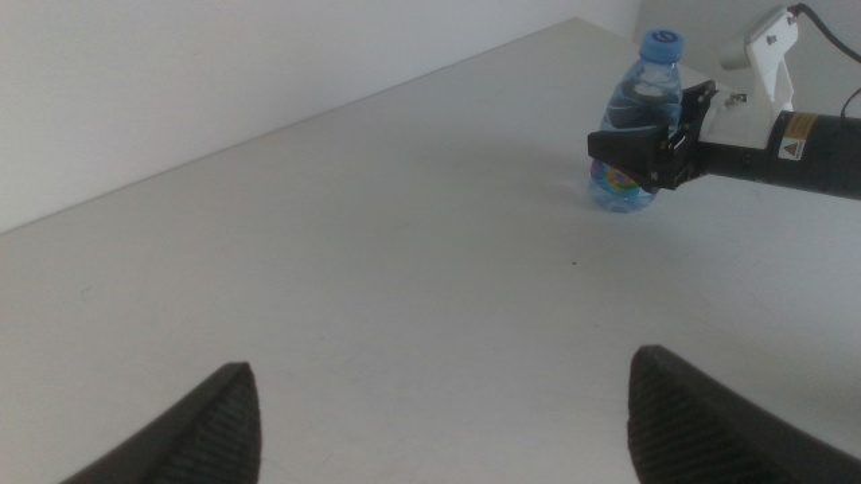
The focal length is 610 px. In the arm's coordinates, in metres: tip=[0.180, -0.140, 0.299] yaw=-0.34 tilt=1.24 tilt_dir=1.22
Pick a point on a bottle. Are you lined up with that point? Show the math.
Bottle: at (638, 114)
Going straight down, the gripper lands: below the image
Offset right in the image: about 0.174 m
Offset up in the image: about 0.377 m
Image right, in the arm's axes = (cos(yaw), sin(yaw)) = (cos(-0.34), sin(-0.34)) = (0.943, -0.333)
Image up, in the arm's axes = (-sin(yaw), cos(yaw)) = (0.333, 0.943)
Move = offset right * image right + offset up * image up = 0.174 * (0.943, -0.333) + 0.377 * (0.333, 0.943) = (0.290, 0.298) m
New position = tip + move = (0.180, -0.140) + (0.290, 0.298) = (0.470, 0.158) m
Length of the move = sqrt(0.290^2 + 0.298^2) = 0.416 m
Lined up (within 0.02 m)? 0.416 >= 0.02, so no
